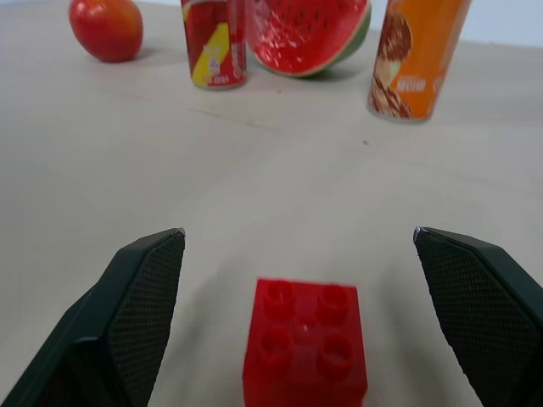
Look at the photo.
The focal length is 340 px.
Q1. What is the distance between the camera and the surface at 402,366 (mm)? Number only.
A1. 106

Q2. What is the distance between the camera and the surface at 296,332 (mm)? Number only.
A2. 94

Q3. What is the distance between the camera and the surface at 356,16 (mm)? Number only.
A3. 273

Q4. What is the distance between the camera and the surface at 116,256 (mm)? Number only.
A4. 74

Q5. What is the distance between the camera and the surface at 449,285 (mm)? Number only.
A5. 84

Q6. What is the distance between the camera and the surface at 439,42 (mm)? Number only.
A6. 228

